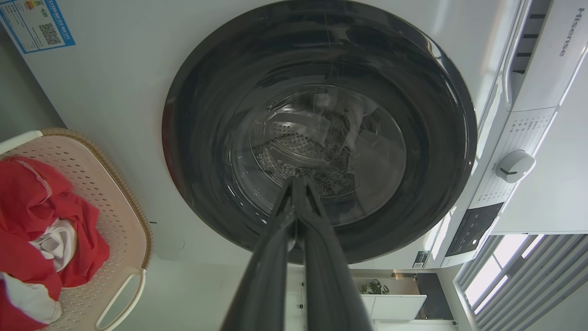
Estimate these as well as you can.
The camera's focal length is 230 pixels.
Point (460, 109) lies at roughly 271 mm from the camera.
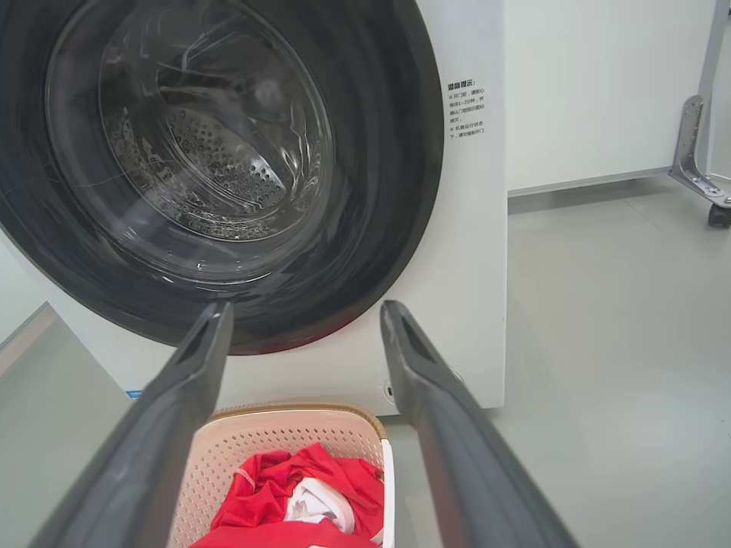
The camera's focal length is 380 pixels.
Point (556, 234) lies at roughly 998 mm from the camera.
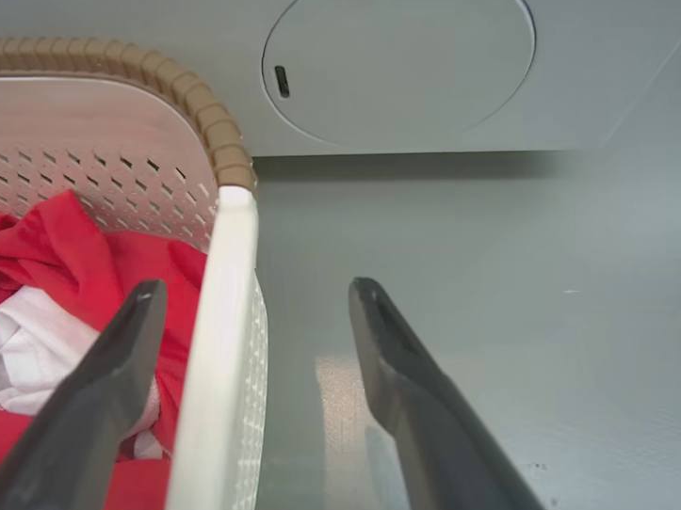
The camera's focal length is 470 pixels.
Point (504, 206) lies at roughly 280 mm from the camera.
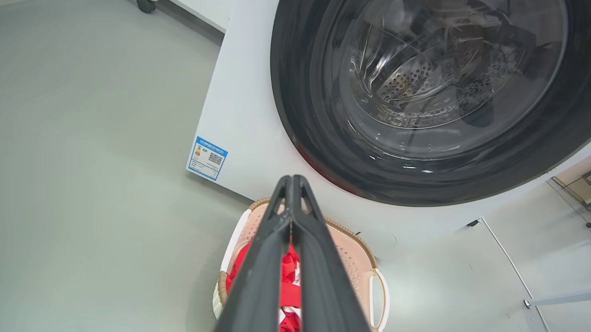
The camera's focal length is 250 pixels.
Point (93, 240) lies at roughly 409 mm from the camera.
